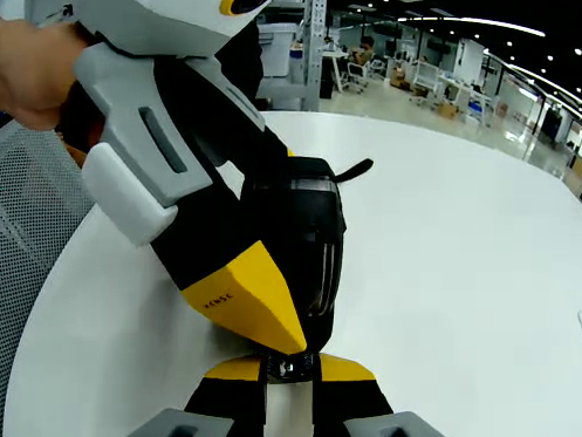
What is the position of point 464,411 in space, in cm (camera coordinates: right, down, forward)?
(10.9, 11.8, 8.9)

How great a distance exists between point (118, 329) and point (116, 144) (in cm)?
13.8

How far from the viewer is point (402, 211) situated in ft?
0.75

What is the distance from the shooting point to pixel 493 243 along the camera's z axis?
0.20 meters

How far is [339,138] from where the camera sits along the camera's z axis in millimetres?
354

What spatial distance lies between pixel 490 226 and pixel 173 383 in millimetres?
335

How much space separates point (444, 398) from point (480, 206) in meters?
0.25

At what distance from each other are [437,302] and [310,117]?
1.238ft

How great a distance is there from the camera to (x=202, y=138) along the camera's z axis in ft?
0.43

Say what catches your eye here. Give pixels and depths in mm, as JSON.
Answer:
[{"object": "case", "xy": [301, 240], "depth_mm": 89}]

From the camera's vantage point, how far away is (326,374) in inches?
3.19

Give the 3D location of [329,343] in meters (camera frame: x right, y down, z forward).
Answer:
(0.023, 0.074, 0.132)

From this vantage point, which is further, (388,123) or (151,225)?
(388,123)

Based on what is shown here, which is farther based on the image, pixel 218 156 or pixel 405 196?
pixel 405 196

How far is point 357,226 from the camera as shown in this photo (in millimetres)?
210

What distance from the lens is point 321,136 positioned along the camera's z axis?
0.36m

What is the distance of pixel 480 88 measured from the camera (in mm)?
3343

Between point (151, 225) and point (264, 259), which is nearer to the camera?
point (151, 225)
